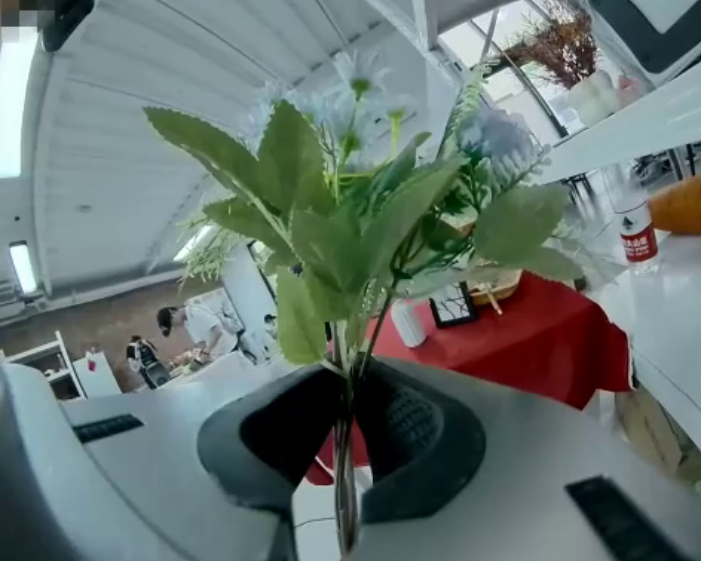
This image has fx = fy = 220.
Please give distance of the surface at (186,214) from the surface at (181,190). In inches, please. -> 21.8 in
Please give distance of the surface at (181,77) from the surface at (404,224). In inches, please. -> 90.8 in
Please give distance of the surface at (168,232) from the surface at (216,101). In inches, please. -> 101.1 in
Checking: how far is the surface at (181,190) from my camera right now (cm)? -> 247.2 cm
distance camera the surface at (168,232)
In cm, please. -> 310.8 cm
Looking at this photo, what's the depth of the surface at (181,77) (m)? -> 1.087 m
